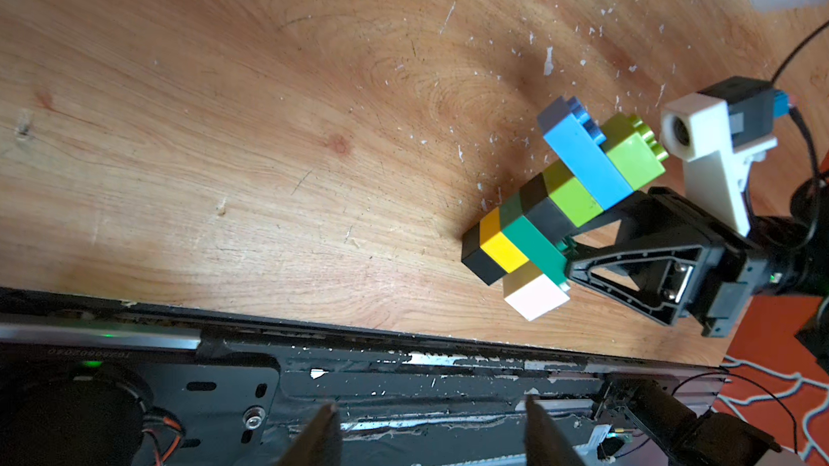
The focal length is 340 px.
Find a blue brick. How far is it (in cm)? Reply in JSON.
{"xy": [574, 136], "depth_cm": 18.9}
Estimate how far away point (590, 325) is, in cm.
39.1
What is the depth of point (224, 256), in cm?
20.2
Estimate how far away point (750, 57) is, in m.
0.38
